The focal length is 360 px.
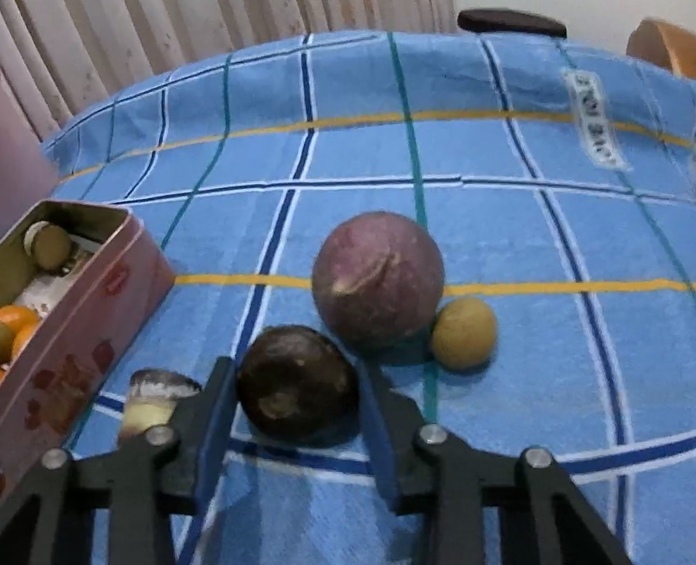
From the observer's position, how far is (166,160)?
283 millimetres

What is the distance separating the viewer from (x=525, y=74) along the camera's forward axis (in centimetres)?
22.0

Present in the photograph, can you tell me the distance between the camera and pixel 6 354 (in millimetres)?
125

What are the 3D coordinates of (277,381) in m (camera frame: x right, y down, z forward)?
(-0.021, 0.030, 0.106)

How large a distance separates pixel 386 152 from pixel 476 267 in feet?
0.369

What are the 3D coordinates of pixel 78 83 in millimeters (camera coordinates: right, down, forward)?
(-713, -555, 667)

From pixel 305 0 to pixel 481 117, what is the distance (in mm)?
1284

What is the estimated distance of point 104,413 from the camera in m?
0.132

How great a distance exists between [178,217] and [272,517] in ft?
0.641

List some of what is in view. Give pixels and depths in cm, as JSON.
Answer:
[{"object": "dark brown fruit", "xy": [298, 383], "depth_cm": 10.6}, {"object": "large purple fruit", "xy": [377, 279], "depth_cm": 11.1}, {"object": "small yellow-brown fruit", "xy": [463, 333], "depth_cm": 12.1}, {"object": "pink metal tin", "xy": [68, 361], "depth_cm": 12.4}]

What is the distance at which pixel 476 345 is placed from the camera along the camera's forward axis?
121 mm

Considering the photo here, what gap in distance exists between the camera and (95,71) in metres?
0.679

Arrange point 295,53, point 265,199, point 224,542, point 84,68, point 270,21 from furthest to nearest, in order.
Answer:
point 270,21 → point 84,68 → point 295,53 → point 265,199 → point 224,542

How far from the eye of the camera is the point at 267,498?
10.7cm

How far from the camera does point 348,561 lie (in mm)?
90

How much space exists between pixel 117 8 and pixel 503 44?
100.7 cm

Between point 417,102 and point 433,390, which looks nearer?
point 433,390

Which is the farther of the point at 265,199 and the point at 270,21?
the point at 270,21
